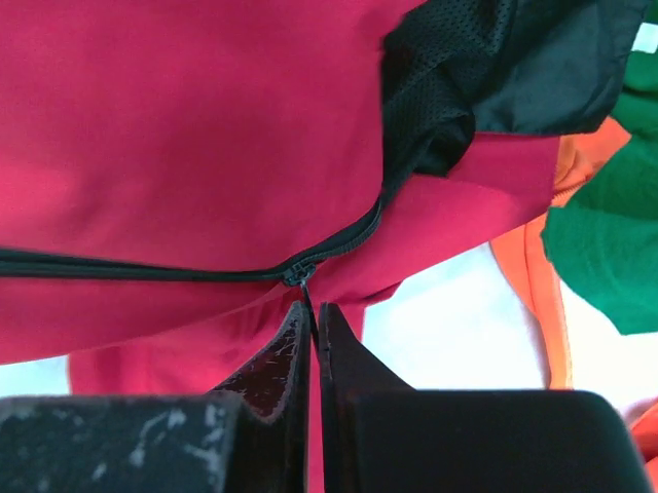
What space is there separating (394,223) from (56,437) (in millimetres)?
192

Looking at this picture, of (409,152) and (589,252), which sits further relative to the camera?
(409,152)

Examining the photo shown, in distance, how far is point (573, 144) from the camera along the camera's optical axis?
23.4 cm

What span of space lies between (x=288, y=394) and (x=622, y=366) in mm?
430

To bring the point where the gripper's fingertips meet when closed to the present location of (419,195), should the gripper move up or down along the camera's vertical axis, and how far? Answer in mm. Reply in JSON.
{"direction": "up", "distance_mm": 46}

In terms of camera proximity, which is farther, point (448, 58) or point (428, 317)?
point (428, 317)

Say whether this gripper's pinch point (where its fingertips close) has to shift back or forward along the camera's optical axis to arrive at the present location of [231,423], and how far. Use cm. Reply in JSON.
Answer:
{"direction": "back", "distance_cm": 11.6}

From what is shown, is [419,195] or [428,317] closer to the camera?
[419,195]

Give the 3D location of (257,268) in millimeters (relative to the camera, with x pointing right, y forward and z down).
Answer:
(-33, 207, 10)

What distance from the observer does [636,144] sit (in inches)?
8.41

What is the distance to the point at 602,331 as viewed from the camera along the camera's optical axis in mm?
384

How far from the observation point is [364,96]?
0.645 feet

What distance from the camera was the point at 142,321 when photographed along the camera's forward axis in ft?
0.638

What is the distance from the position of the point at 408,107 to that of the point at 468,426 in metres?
0.184

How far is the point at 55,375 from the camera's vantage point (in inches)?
9.42

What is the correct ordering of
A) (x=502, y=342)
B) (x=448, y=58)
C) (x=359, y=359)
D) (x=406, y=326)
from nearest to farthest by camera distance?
(x=359, y=359) < (x=448, y=58) < (x=406, y=326) < (x=502, y=342)

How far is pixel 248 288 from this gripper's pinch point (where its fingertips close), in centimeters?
6.9

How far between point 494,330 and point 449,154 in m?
0.196

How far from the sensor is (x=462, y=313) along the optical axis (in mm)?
342

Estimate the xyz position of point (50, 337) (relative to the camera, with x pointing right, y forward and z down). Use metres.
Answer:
(-0.113, 0.180, 0.037)

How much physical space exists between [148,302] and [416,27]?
6.58 inches

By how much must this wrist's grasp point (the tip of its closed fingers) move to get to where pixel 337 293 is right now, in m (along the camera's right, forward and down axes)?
(0.007, 0.070, 0.002)

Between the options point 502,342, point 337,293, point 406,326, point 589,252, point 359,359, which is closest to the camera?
point 359,359

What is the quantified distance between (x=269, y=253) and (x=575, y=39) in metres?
0.173

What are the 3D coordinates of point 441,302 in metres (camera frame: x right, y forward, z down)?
(0.084, 0.332, 0.042)

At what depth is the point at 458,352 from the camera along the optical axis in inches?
13.61

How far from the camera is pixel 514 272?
0.345 m
